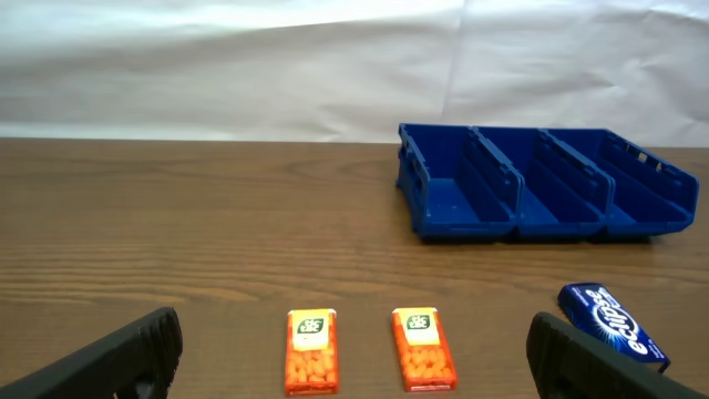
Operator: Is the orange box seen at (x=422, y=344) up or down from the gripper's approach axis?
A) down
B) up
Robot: A
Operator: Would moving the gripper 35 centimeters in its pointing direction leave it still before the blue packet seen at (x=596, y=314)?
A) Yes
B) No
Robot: B
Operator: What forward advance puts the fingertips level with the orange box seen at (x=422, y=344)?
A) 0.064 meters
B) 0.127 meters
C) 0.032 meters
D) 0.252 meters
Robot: B
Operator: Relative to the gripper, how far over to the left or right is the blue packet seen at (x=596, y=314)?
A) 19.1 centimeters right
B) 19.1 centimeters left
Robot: A
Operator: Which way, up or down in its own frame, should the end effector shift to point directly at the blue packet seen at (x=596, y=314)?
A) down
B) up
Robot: A
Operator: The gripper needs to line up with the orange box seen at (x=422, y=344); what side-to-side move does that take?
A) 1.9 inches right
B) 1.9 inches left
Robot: A
